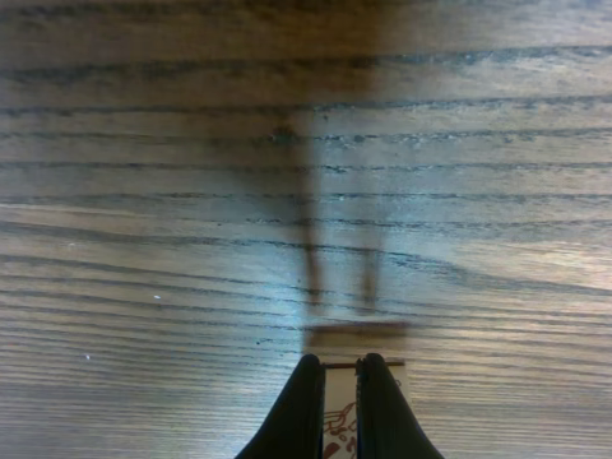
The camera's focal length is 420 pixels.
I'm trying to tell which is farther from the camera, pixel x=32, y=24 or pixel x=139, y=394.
pixel x=139, y=394
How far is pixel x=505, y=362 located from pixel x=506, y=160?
71 mm
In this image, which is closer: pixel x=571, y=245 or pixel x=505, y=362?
pixel x=571, y=245
